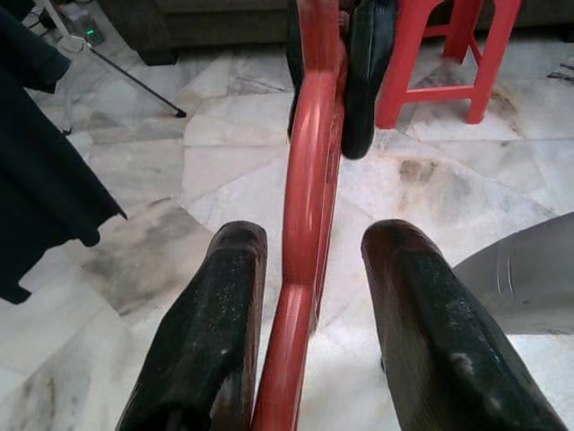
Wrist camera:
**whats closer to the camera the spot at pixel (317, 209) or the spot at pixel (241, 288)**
the spot at pixel (241, 288)

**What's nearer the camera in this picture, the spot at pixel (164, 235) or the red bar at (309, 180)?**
the red bar at (309, 180)

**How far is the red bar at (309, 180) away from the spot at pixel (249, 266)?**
2.9 centimetres

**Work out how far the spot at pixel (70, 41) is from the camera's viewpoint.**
99.3 centimetres

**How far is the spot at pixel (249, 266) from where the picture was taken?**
7.5 centimetres

